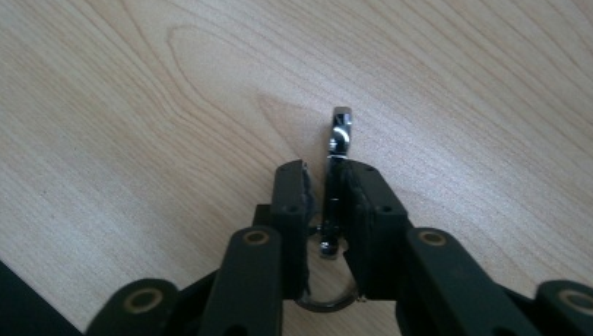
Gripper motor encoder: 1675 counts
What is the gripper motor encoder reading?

The gripper motor encoder reads 1675 counts.

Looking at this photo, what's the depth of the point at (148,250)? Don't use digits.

eleven centimetres

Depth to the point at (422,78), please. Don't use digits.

twelve centimetres

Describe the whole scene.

A black two-fingered gripper reaches in from the bottom of the view over a light wood-grain surface. A small shiny metal piece with a ring is between its fingertips. The rest of the surface in view is mostly bare, with a dark area in the lower left corner.

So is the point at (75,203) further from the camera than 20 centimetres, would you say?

no

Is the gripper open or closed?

Partly closed, with a narrow gap.

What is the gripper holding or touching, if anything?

It has a small shiny metal object with a ring attached between its fingers.

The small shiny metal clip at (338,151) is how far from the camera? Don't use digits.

ten centimetres

